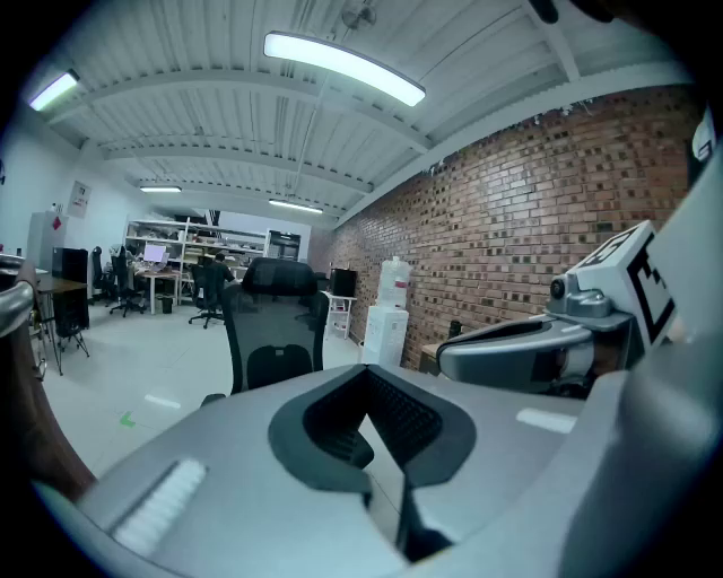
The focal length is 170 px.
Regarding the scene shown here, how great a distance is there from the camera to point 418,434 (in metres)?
0.062

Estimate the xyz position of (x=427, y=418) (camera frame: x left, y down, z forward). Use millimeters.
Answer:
(-27, 58, 58)

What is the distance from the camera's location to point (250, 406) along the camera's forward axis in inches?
2.05

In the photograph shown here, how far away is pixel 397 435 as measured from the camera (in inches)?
2.89

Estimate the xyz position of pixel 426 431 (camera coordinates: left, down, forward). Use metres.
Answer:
(-0.027, 0.065, 0.058)

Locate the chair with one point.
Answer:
(271, 329)

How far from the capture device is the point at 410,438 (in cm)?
6.5

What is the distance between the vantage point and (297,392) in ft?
0.218

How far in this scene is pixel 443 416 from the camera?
0.171 feet

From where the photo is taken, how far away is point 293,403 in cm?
5.9

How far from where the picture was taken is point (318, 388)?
0.071m
